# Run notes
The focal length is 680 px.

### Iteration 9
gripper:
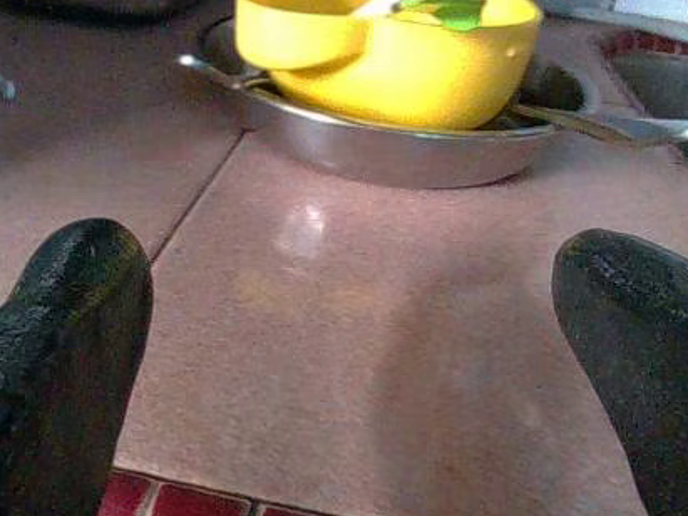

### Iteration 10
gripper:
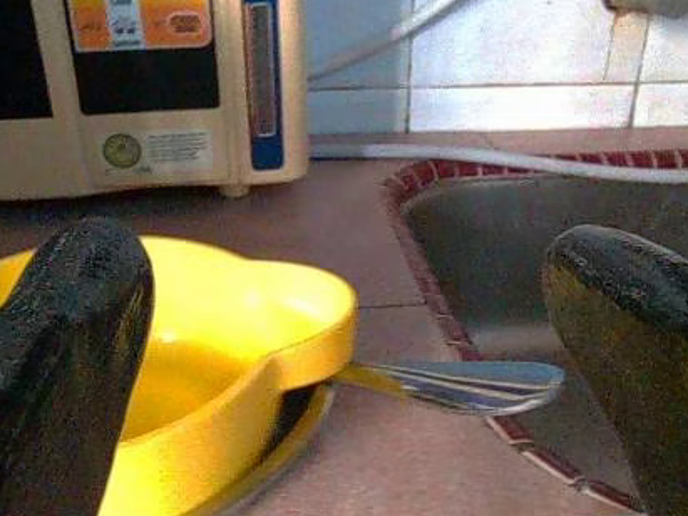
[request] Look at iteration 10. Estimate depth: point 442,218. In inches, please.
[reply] 18.4 inches
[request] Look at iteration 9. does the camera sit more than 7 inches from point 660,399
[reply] no

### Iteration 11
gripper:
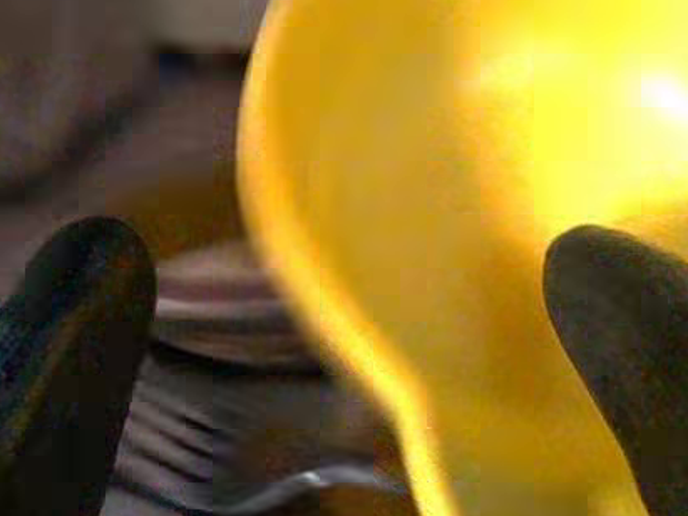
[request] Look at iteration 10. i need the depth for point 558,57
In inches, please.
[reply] 20.8 inches
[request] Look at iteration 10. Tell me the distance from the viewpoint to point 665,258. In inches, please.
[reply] 3.6 inches
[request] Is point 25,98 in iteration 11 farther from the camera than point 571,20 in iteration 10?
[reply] no
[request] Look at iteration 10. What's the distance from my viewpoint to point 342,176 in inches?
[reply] 17.6 inches
